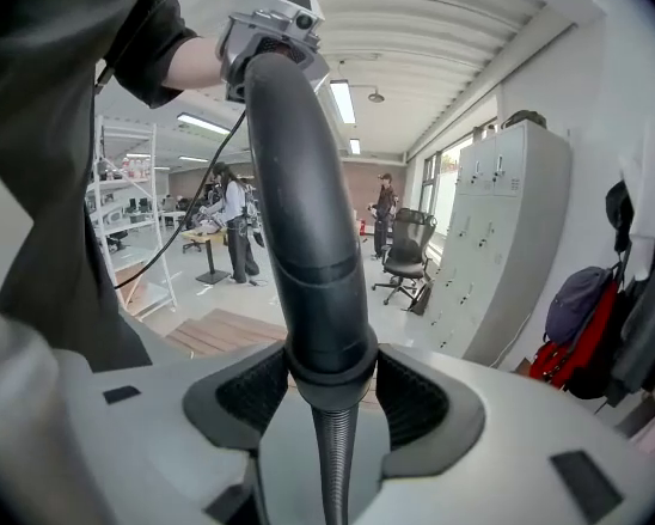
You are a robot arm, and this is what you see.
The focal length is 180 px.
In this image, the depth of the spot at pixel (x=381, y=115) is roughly 2.61m.
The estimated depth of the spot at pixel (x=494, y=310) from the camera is 0.89m.
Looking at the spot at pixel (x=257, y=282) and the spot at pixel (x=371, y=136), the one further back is the spot at pixel (x=371, y=136).
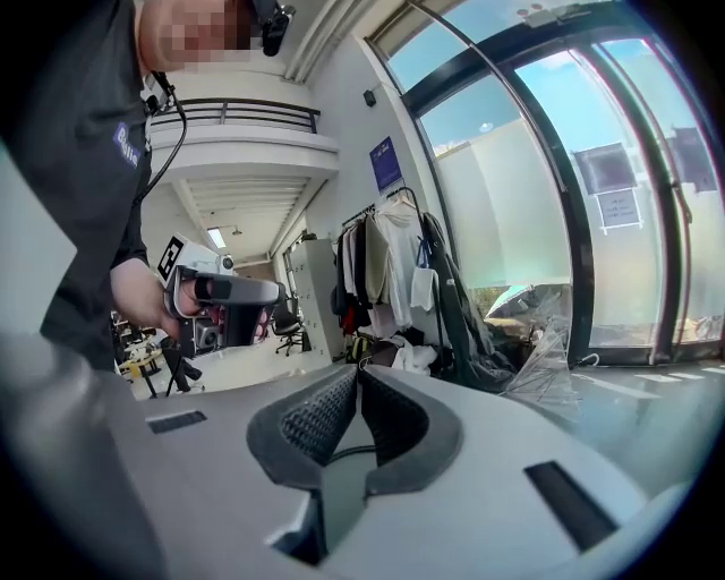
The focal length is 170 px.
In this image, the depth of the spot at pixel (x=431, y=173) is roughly 1.29m.
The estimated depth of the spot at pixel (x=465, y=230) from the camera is 1.31m.
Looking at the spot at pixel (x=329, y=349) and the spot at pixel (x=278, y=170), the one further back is the spot at pixel (x=329, y=349).
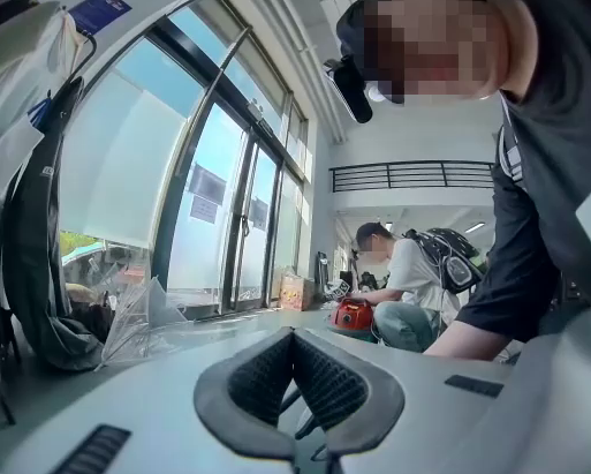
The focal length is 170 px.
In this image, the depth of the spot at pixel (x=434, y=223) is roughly 4.47m.
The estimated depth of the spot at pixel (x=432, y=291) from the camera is 0.74m.
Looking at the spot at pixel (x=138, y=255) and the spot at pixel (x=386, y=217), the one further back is the spot at pixel (x=386, y=217).
